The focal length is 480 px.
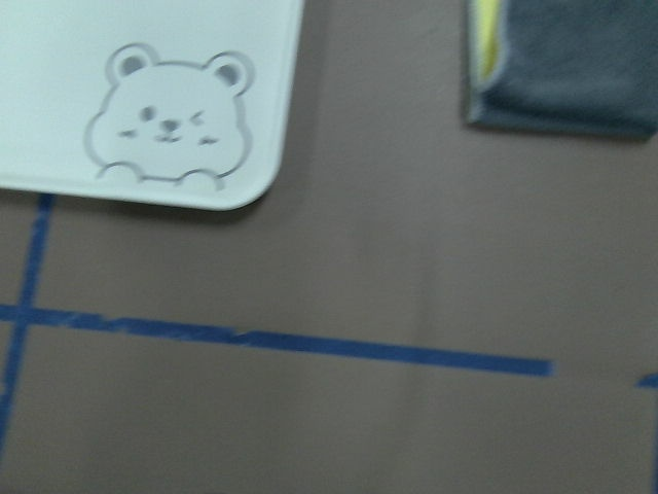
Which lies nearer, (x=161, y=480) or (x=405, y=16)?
(x=161, y=480)

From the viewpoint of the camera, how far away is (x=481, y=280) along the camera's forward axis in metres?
0.322

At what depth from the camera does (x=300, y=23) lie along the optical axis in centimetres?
33.0

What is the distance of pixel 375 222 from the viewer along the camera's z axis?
1.051 ft

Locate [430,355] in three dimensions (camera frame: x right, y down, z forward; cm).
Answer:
(6.6, 7.3, 31.4)

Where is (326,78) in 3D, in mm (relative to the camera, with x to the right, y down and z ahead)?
(-3, -114, 325)

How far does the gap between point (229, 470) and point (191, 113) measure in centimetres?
23.4

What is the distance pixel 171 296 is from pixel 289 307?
7.7 centimetres

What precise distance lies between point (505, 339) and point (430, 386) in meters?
0.060

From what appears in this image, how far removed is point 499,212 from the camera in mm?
327

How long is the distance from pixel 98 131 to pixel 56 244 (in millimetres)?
80

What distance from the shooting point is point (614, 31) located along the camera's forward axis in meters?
0.328

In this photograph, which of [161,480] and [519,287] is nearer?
[161,480]

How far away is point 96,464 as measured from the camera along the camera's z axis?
30.4 centimetres

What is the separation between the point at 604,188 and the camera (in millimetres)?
334

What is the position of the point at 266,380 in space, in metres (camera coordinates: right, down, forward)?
(-0.041, 0.087, 0.307)

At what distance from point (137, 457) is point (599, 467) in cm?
30.1

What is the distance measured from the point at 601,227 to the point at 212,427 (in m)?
0.295

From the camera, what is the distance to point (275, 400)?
0.306 m

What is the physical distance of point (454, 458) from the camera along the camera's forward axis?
30.9cm

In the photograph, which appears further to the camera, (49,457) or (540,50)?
(540,50)
